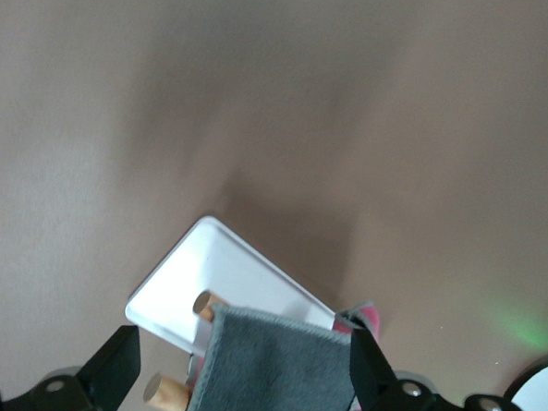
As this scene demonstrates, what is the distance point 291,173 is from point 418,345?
269 mm

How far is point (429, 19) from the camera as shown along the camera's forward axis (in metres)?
0.304

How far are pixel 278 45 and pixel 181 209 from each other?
0.144 m

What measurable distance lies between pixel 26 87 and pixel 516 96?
16.52 inches

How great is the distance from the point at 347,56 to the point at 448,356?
14.77 inches

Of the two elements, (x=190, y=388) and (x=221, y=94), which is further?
(x=221, y=94)

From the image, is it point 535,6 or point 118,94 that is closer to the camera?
point 118,94

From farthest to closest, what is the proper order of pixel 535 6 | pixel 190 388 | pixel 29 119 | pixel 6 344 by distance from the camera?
1. pixel 535 6
2. pixel 6 344
3. pixel 29 119
4. pixel 190 388

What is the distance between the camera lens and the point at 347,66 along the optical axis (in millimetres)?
291

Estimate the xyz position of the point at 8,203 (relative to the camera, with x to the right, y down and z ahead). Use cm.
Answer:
(-18.0, -0.1, 23.8)

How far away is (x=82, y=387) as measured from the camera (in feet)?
0.347

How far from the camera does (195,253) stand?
0.950ft

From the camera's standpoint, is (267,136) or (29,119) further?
(267,136)

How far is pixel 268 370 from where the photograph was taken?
197 millimetres

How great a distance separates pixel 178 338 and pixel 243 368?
134 mm

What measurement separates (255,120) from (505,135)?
266 mm

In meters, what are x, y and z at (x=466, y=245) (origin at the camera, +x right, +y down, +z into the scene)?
(0.211, 0.044, 0.392)

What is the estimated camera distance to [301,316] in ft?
1.105

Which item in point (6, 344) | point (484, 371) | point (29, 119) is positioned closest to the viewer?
point (29, 119)

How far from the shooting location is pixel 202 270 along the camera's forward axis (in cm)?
29.5

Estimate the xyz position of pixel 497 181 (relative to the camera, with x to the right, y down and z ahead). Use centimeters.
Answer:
(23.7, -2.5, 38.1)

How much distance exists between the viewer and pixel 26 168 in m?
0.236

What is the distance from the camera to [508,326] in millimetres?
461
